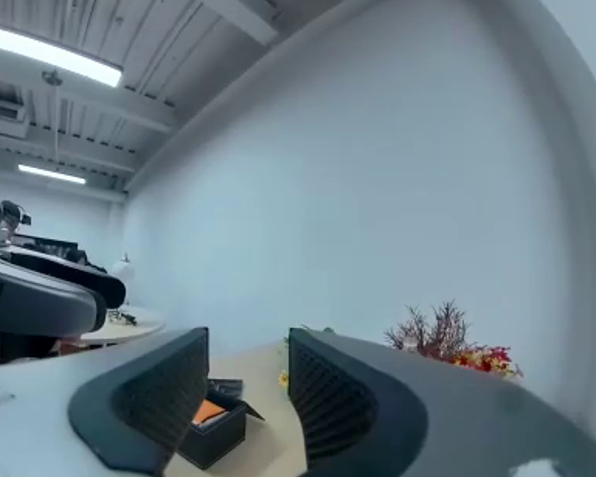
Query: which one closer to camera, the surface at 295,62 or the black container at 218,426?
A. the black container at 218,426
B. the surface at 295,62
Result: A. the black container at 218,426
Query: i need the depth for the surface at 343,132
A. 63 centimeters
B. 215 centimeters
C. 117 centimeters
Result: C. 117 centimeters
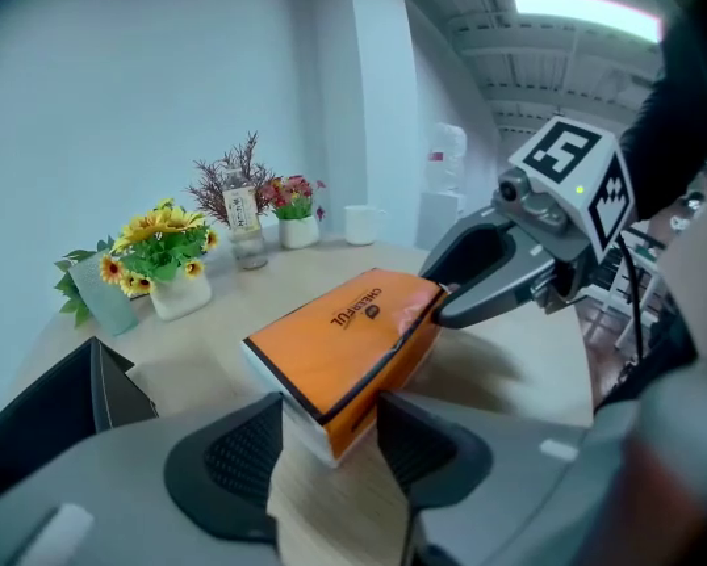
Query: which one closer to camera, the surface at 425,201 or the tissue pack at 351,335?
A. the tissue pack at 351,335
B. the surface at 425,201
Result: A. the tissue pack at 351,335
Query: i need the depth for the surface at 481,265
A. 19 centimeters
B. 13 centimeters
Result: A. 19 centimeters
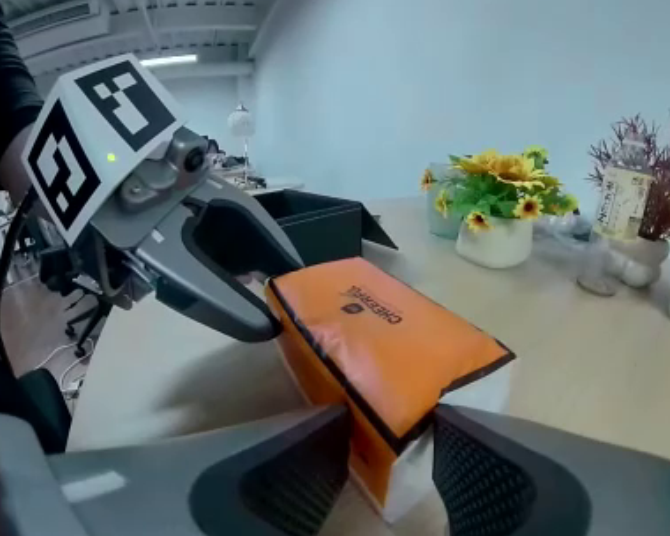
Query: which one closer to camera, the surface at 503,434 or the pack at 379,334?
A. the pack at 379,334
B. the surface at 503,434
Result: B. the surface at 503,434
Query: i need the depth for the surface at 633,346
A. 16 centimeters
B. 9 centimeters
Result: A. 16 centimeters
